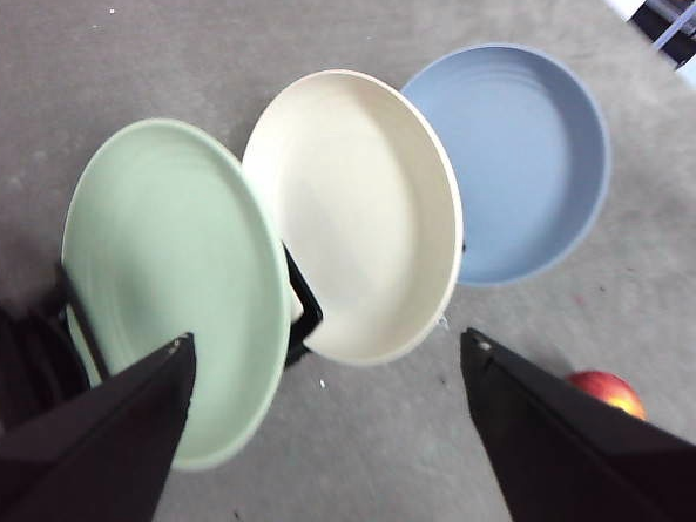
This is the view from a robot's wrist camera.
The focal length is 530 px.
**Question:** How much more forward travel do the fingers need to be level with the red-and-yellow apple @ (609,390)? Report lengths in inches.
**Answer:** roughly 9.3 inches

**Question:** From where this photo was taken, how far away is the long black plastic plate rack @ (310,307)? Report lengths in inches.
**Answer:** roughly 14.6 inches

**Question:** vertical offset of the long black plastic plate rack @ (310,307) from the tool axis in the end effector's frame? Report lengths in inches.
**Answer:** 4.0 inches down

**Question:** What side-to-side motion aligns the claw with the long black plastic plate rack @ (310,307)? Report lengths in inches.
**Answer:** 0.5 inches left

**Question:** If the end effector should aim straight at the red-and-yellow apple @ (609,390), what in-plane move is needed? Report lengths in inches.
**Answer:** 8.6 inches right and 7.3 inches down

